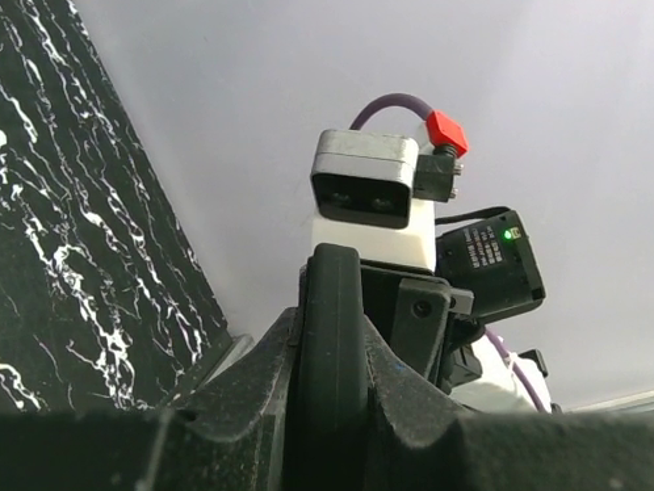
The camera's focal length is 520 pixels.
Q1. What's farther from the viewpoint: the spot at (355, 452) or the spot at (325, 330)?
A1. spot at (325, 330)

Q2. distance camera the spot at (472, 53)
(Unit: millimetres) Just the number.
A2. 666

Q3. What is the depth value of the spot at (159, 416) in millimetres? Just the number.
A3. 35

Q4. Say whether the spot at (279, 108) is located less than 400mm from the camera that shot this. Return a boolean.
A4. False

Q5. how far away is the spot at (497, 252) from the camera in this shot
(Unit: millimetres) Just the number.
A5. 290

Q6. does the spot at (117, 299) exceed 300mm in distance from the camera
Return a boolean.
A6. True

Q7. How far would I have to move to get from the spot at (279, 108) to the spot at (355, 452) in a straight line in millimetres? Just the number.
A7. 705

